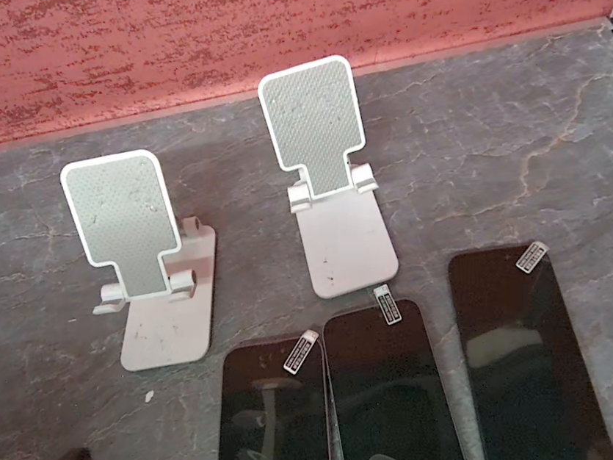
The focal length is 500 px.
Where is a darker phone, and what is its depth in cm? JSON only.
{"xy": [533, 392], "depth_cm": 30.8}
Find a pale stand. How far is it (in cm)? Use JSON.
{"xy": [161, 250], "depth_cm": 33.9}
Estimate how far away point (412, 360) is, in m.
0.327
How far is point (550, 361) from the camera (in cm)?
31.5
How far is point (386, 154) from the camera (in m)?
0.448
